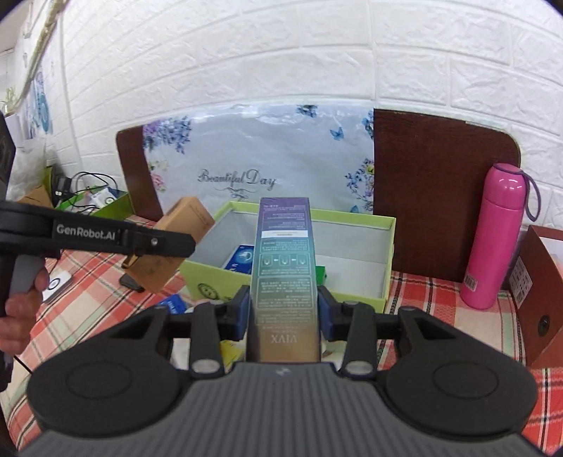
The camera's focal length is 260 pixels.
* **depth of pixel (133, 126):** 54.1 cm.
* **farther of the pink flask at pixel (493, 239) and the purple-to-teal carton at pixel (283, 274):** The pink flask.
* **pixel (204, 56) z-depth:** 37.5 cm.
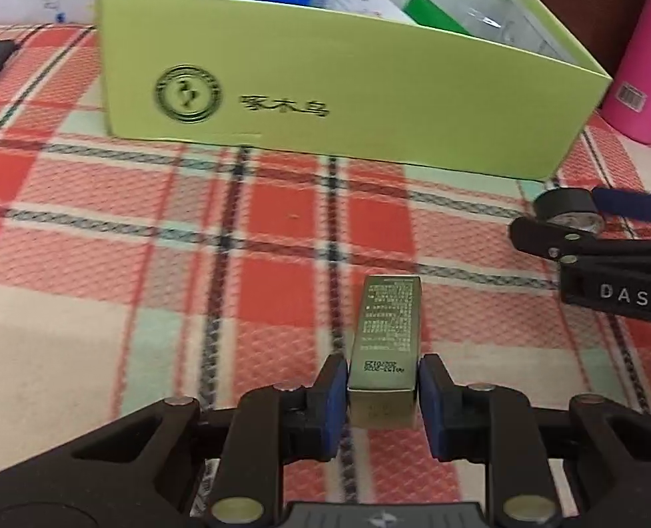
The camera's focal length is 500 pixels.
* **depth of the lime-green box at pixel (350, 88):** 23.9 cm.
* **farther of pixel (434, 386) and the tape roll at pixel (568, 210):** The tape roll at pixel (568, 210).
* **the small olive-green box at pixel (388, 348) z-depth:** 14.7 cm.
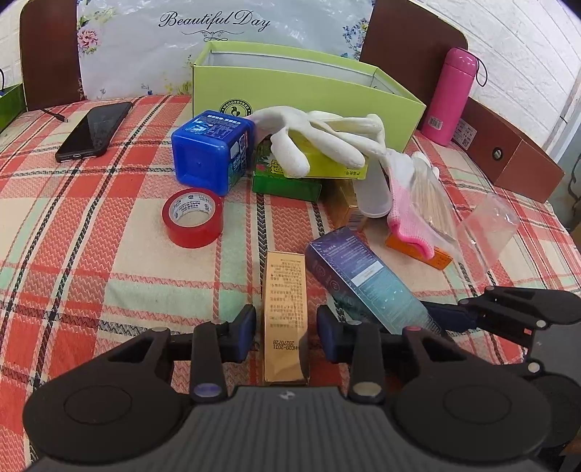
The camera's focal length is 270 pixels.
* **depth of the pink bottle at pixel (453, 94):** 35.4 cm.
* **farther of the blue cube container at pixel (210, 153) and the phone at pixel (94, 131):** The phone.
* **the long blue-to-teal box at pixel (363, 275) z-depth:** 17.7 cm.
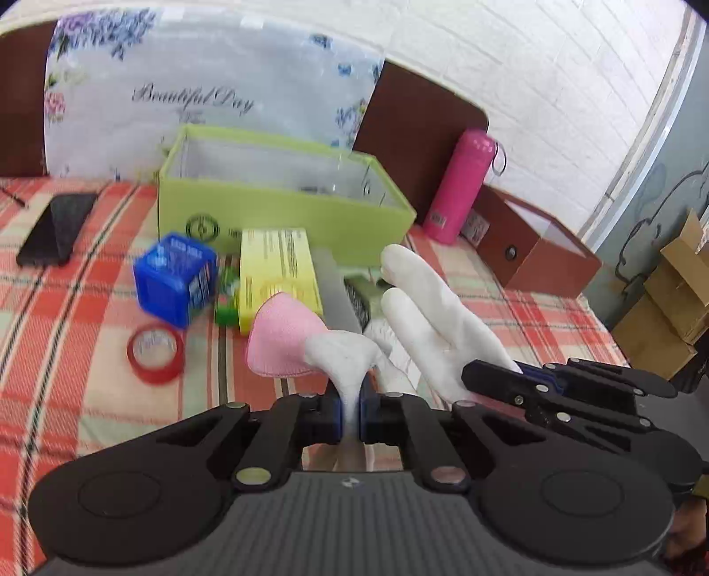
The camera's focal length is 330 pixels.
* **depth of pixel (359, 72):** 36.8 cm.
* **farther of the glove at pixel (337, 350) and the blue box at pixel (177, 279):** The blue box.
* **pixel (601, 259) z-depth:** 82.5 cm.
